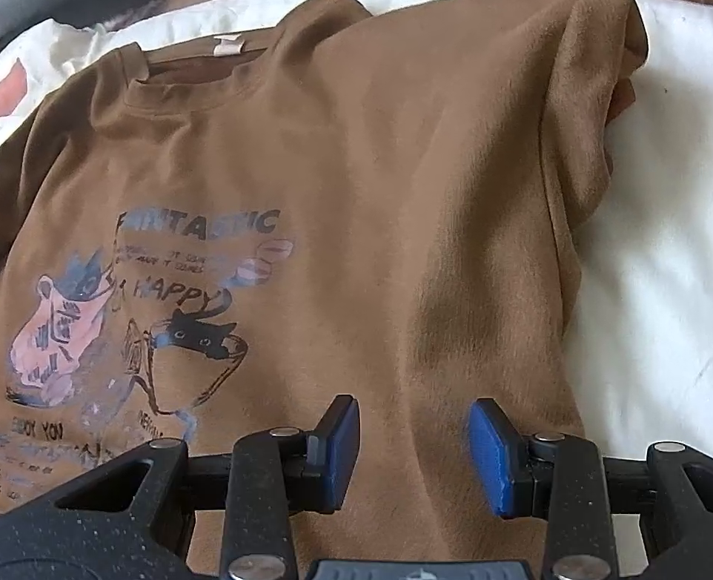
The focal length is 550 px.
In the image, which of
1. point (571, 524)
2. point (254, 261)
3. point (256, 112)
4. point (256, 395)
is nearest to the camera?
point (571, 524)

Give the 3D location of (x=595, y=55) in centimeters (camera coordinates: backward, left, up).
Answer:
(-18.2, -8.8, 8.9)

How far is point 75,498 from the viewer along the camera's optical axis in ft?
0.240

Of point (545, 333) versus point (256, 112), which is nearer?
point (545, 333)

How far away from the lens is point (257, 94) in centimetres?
32.9

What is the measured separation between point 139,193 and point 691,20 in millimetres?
344

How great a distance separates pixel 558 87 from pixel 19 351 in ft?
1.166

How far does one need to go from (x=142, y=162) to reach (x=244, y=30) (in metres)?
0.124

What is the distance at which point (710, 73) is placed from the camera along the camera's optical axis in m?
0.214

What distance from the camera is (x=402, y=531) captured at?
0.185 m

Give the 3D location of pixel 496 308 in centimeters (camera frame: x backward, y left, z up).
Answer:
(-18.3, -4.7, -0.6)

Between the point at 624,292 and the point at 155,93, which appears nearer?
the point at 624,292

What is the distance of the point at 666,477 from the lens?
7.3 cm

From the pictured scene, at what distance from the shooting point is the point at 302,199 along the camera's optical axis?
27.9 centimetres

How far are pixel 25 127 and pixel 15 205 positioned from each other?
66 millimetres

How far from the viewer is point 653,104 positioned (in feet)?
0.730

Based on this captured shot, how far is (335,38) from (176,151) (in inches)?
4.88

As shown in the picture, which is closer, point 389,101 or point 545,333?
point 545,333

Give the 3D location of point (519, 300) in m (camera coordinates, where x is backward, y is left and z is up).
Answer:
(-0.181, -0.055, -0.003)

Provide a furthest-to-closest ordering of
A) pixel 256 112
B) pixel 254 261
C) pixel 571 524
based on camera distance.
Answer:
pixel 256 112, pixel 254 261, pixel 571 524

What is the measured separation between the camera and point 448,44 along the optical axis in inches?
9.87

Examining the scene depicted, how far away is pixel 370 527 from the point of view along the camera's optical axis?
0.190m

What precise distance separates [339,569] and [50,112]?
45.1 cm
